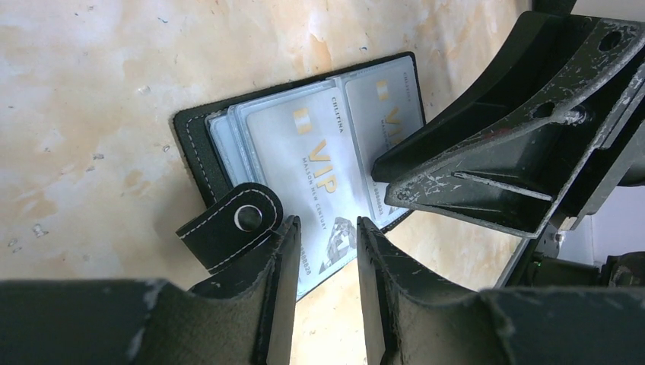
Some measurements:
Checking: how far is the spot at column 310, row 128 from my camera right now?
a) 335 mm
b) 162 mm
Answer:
b
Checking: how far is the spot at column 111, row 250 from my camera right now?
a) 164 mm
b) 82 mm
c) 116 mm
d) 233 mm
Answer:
c
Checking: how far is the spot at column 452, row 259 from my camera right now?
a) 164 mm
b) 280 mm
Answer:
b
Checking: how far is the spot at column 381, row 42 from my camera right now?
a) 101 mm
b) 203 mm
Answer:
b
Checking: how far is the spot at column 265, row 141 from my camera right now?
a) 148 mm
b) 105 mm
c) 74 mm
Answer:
a
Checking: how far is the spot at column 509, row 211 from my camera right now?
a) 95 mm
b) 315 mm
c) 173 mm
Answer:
c
